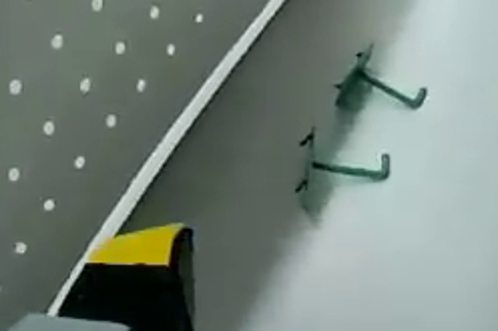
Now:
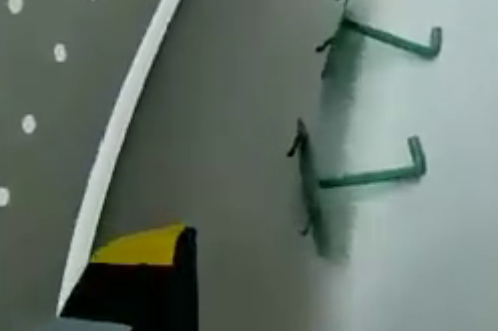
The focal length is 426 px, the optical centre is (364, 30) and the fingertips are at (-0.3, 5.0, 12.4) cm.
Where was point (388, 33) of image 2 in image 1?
[387, 85]
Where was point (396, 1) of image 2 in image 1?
[401, 63]
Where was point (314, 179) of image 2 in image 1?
[311, 161]
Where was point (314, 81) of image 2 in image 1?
[328, 105]
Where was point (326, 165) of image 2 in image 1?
[320, 156]
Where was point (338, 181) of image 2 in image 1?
[326, 167]
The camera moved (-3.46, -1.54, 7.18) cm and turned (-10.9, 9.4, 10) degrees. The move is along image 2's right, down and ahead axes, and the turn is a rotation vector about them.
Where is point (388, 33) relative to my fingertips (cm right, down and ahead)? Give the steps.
In image 1: (387, 85)
Lens distortion: small
With the camera's turn undone = (387, 85) rotated by (10.9, -9.4, -10) degrees = (319, 5)
Parallax in x = 319 − 388 = -69 px
Pixels from centre = 319 − 364 = -45 px
Depth = (focal length × move right − pixels from centre × move ahead) ÷ parallax = (426 × (-3.46) − (-45) × 7.18) ÷ (-69) = (-1473.96 − (-323.1)) ÷ (-69) = -1150.86 ÷ (-69) = 16.7 cm
Right of the camera = (x − centre x) × depth ÷ focal length = (388 − 364) × 16.7 ÷ 426 = 0.9 cm
Down from the camera = (y − centre y) × depth ÷ focal length = (33 − 30) × 16.7 ÷ 426 = 0.1 cm
From the fingertips = (right, down, depth) − fingertips = (0.9, 0.1, 16.7) − (-0.3, 5.0, 12.4) = (1.2, -4.9, 4.3) cm
Would closing now pinch that exact spot? no
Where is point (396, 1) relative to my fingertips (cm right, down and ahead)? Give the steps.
In image 1: (401, 63)
Lens distortion: small
With the camera's turn undone = (401, 63) rotated by (10.9, -9.4, -10) degrees = (329, -19)
Parallax in x = 329 − 396 = -67 px
Pixels from centre = 329 − 364 = -35 px
Depth = (focal length × move right − pixels from centre × move ahead) ÷ parallax = (426 × (-3.46) − (-35) × 7.18) ÷ (-67) = (-1473.96 − (-251.3)) ÷ (-67) = -1222.66 ÷ (-67) = 18.2 cm
Right of the camera = (x − centre x) × depth ÷ focal length = (396 − 364) × 18.2 ÷ 426 = 1.4 cm
Down from the camera = (y − centre y) × depth ÷ focal length = (1 − 30) × 18.2 ÷ 426 = -1.2 cm
From the fingertips = (right, down, depth) − fingertips = (1.4, -1.2, 18.2) − (-0.3, 5.0, 12.4) = (1.7, -6.2, 5.8) cm
Would closing now pinch that exact spot? no
